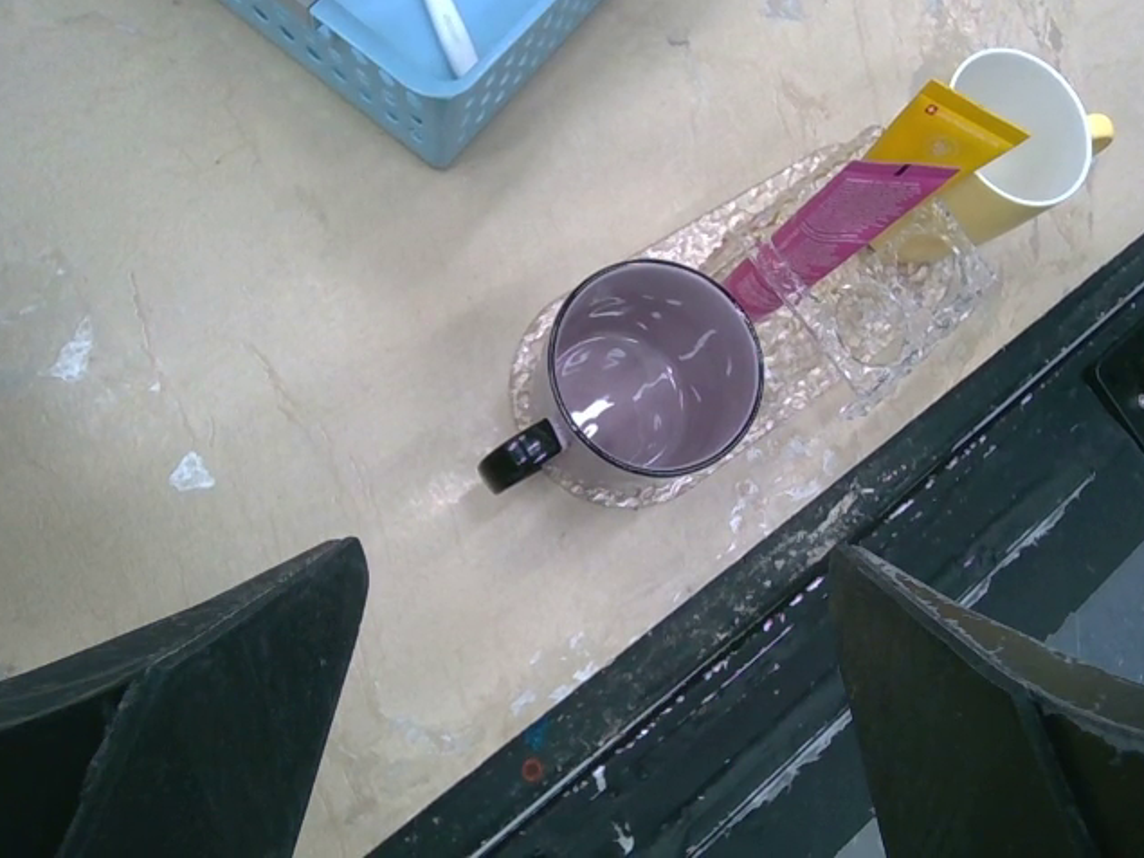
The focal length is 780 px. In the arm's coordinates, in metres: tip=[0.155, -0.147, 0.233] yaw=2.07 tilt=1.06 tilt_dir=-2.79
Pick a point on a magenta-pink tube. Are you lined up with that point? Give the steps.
Magenta-pink tube: pixel (842, 209)
Going straight down, the gripper lands at: (492, 576)
Gap right in the picture ~ 0.116 m
Gap up in the picture ~ 0.138 m
Picture right, in the arm's axes = (cos(yaw), sin(yaw)) = (cos(2.07), sin(2.07)) = (-0.479, 0.878)
Picture up, in the arm's axes = (-sin(yaw), cos(yaw)) = (-0.878, -0.479)
Move = gap right * picture right + gap up * picture up = 0.116 * (-0.479, 0.878) + 0.138 * (-0.878, -0.479) = (-0.177, 0.036) m
New position = tip + move = (0.155, -0.147) + (-0.177, 0.036) = (-0.022, -0.111) m
Distance to move = sqrt((-0.177)**2 + 0.036**2) = 0.181 m
Lined up (within 0.02 m)? 0.181 >= 0.02, so no
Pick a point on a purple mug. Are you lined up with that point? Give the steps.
Purple mug: pixel (654, 370)
Going straight down, the gripper lands at: (492, 576)
Gap right in the picture ~ 0.074 m
Gap up in the picture ~ 0.101 m
Picture right, in the arm's axes = (cos(yaw), sin(yaw)) = (cos(2.07), sin(2.07)) = (-0.479, 0.878)
Picture up, in the arm's axes = (-sin(yaw), cos(yaw)) = (-0.878, -0.479)
Move = gap right * picture right + gap up * picture up = 0.074 * (-0.479, 0.878) + 0.101 * (-0.878, -0.479) = (-0.124, 0.017) m
New position = tip + move = (0.155, -0.147) + (-0.124, 0.017) = (0.031, -0.130) m
Distance to move = sqrt((-0.124)**2 + 0.017**2) = 0.125 m
Lined up (within 0.02 m)? 0.125 >= 0.02, so no
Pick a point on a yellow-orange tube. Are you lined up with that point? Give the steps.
Yellow-orange tube: pixel (941, 128)
Going straight down, the gripper lands at: (492, 576)
Gap right in the picture ~ 0.154 m
Gap up in the picture ~ 0.171 m
Picture right, in the arm's axes = (cos(yaw), sin(yaw)) = (cos(2.07), sin(2.07)) = (-0.479, 0.878)
Picture up, in the arm's axes = (-sin(yaw), cos(yaw)) = (-0.878, -0.479)
Move = gap right * picture right + gap up * picture up = 0.154 * (-0.479, 0.878) + 0.171 * (-0.878, -0.479) = (-0.224, 0.053) m
New position = tip + move = (0.155, -0.147) + (-0.224, 0.053) = (-0.069, -0.094) m
Distance to move = sqrt((-0.224)**2 + 0.053**2) = 0.230 m
Lined up (within 0.02 m)? 0.230 >= 0.02, so no
